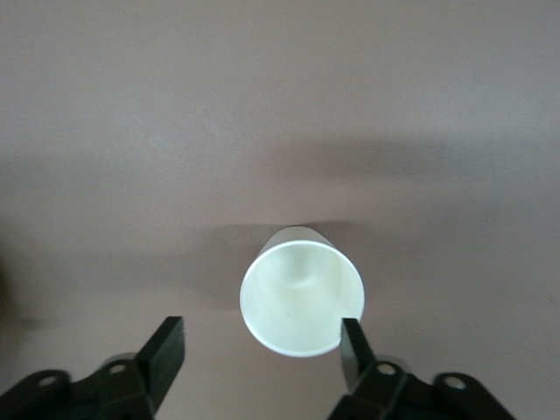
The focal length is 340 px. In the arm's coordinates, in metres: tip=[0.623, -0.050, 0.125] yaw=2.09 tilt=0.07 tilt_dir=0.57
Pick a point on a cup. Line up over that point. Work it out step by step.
Cup: pixel (302, 290)
Going straight down, the gripper lands at: (270, 263)
Gap right in the image ≈ 0.027 m
Gap up in the image ≈ -0.022 m
Image right, in the arm's axes = (cos(yaw), sin(yaw)) = (cos(2.09), sin(2.09)) = (-0.496, 0.868)
Image up, in the arm's axes = (-sin(yaw), cos(yaw)) = (-0.868, -0.496)
Move = gap right × image right + gap up × image up = 0.027 × (-0.496, 0.868) + (-0.022) × (-0.868, -0.496) = (0.006, 0.034) m
Goal = tip + move = (0.623, -0.050) + (0.006, 0.034) = (0.629, -0.016) m
Distance to move = √(0.006² + 0.034²) = 0.035 m
Lined up before the move (within 0.02 m)? 0.035 ≥ 0.02, so no
